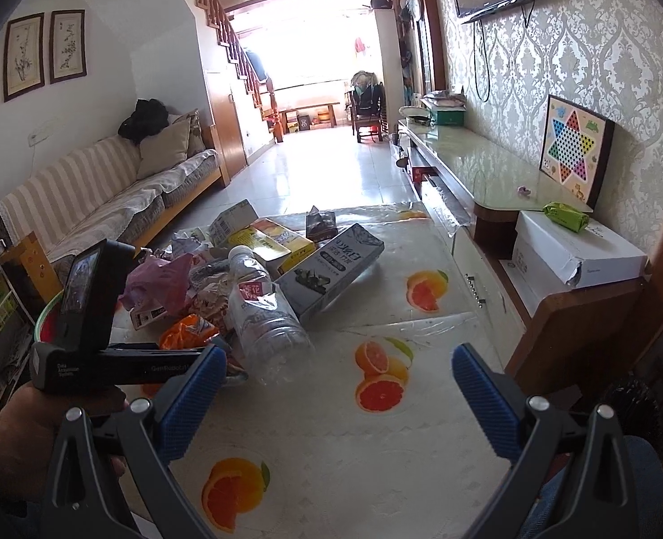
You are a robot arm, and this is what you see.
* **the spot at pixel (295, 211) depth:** 162.7 centimetres
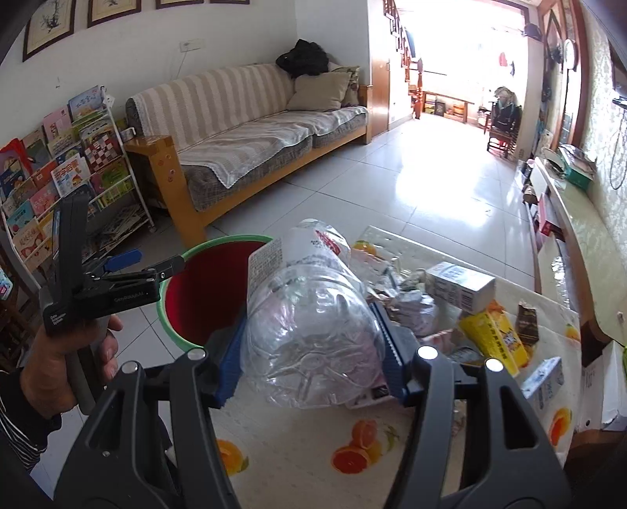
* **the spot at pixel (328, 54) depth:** 181.9 centimetres
